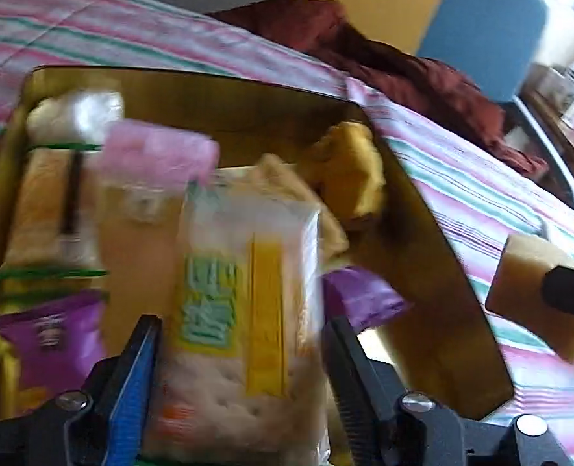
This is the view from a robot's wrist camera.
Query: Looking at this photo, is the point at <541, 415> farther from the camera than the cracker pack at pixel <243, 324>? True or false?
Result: true
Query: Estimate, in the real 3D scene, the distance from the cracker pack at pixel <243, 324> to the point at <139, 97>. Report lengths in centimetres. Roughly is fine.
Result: 23
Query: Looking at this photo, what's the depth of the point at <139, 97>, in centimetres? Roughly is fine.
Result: 27
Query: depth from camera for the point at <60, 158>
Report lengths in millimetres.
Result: 218
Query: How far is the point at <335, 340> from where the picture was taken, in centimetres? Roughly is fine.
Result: 11
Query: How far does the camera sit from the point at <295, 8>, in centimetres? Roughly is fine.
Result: 58
